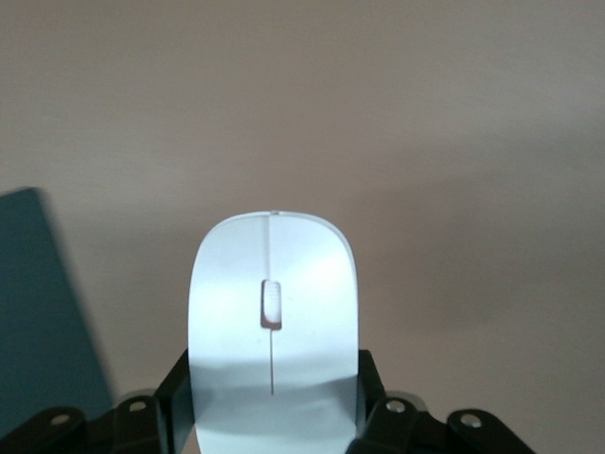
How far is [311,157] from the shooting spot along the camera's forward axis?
29.3 cm

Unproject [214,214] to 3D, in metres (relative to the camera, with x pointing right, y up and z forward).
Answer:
(-0.068, 0.010, 0.304)

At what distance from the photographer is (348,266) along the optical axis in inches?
4.88

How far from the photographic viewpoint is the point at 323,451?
13.2cm

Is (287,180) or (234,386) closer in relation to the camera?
(234,386)

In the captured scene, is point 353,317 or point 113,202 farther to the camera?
point 113,202

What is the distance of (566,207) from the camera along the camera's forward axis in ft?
0.938

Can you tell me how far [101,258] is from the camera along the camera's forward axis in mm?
316

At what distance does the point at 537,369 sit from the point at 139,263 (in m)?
0.323

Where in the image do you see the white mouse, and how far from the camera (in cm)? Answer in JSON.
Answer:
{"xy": [274, 319], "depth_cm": 12.3}

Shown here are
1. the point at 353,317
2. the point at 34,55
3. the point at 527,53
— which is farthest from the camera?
the point at 34,55

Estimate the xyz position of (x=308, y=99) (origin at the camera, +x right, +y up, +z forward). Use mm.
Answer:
(4, 92, 287)

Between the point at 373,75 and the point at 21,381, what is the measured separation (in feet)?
1.255

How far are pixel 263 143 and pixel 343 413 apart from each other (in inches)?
8.29

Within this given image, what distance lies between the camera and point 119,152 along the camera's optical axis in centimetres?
30.2

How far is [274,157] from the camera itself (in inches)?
11.62

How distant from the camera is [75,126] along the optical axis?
0.988 feet

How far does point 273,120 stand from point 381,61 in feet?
0.285
